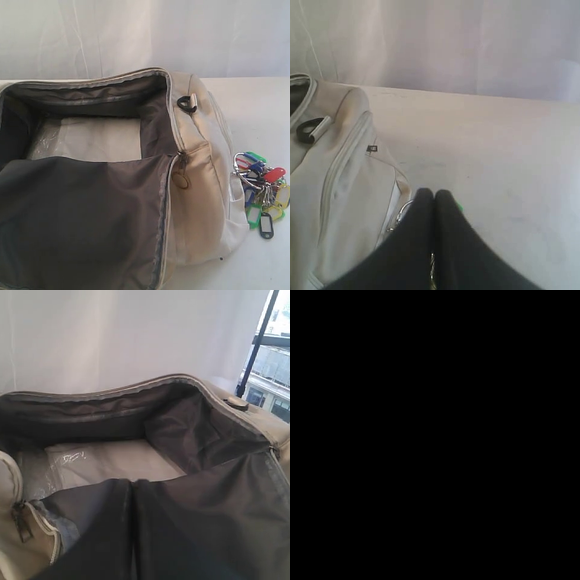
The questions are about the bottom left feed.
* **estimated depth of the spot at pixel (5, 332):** 52.9 centimetres
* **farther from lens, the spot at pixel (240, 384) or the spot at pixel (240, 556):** the spot at pixel (240, 384)
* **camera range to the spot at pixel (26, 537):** 28.5 centimetres
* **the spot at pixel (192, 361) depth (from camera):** 90.6 centimetres
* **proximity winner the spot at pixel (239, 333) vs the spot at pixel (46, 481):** the spot at pixel (46, 481)
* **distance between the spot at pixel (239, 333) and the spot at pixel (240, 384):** 28.9 centimetres
